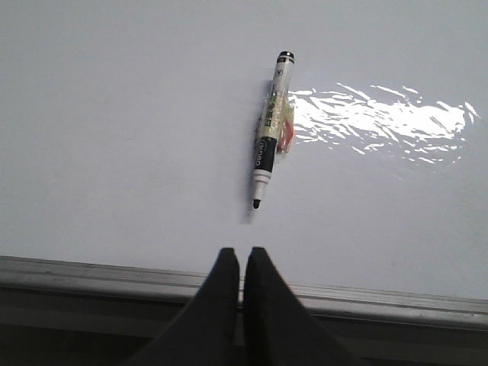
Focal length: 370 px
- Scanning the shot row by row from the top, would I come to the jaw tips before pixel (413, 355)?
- yes
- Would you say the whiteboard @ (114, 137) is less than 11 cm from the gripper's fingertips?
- no
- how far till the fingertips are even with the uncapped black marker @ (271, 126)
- 20 cm
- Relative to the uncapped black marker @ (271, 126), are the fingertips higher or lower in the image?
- lower
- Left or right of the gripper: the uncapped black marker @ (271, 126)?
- right
